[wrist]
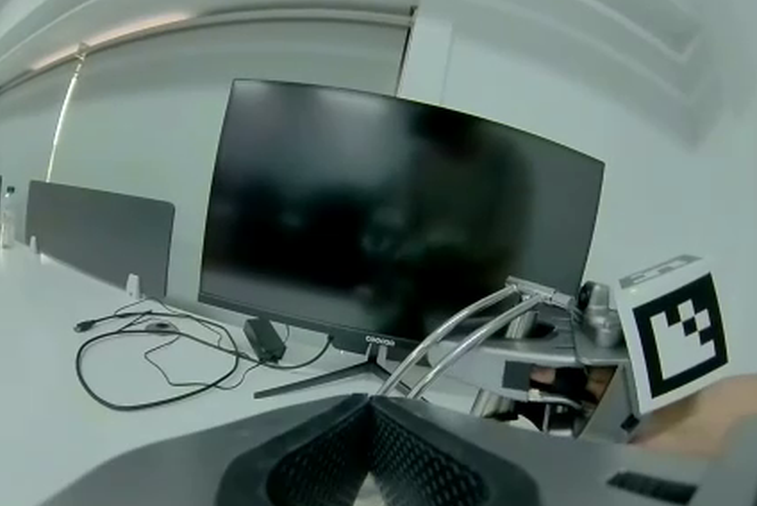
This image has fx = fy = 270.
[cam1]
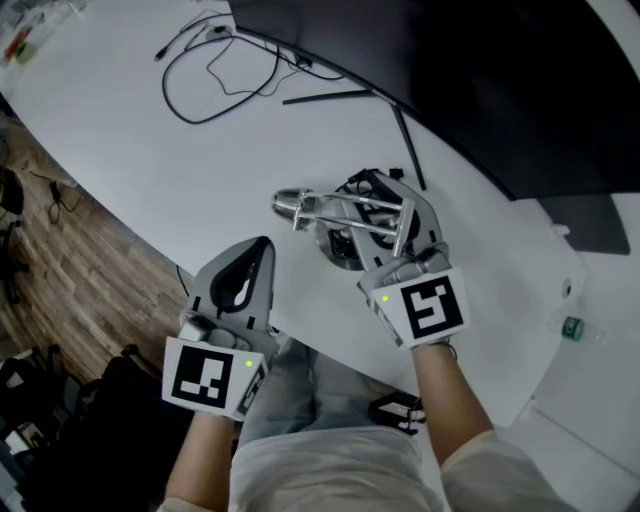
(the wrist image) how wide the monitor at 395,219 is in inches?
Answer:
13.7
